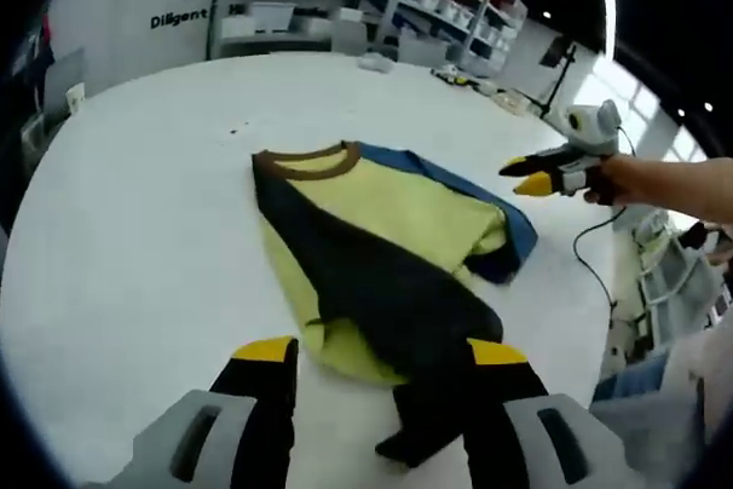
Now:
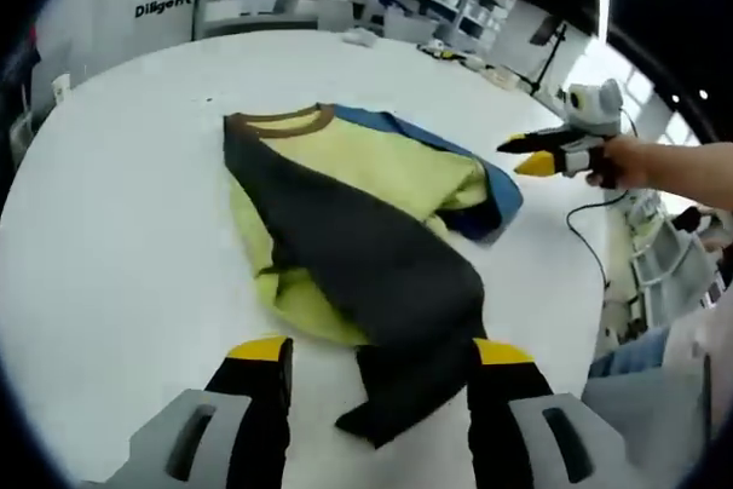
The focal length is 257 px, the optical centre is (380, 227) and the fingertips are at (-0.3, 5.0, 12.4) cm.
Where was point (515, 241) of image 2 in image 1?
[531, 279]
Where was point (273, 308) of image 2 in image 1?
[321, 357]
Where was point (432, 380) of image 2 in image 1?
[458, 411]
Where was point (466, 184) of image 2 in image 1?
[489, 231]
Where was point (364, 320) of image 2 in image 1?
[395, 357]
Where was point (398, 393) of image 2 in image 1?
[428, 422]
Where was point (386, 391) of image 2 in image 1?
[418, 420]
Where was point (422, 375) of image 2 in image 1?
[451, 408]
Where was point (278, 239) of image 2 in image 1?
[320, 290]
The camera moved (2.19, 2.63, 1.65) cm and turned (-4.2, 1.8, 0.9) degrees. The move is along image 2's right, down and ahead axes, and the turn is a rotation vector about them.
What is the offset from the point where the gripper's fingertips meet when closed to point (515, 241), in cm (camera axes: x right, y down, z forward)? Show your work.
Same point in image 1: (531, 279)
Lens distortion: too large to triangulate
Depth ≈ 27.5 cm
Right of the camera ≈ 16.1 cm
Down from the camera ≈ 1.6 cm
Offset = (right, down, depth) − fingertips = (16.1, 1.6, 27.5) − (-0.3, 5.0, 12.4) = (16.4, -3.4, 15.1) cm
Between the fingers? no
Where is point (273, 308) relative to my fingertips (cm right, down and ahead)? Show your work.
Same point in image 1: (321, 357)
Lens distortion: too large to triangulate
Depth ≈ 14.2 cm
Right of the camera ≈ -6.5 cm
Down from the camera ≈ 4.9 cm
Offset = (right, down, depth) − fingertips = (-6.5, 4.9, 14.2) − (-0.3, 5.0, 12.4) = (-6.2, -0.1, 1.8) cm
Between the fingers? no
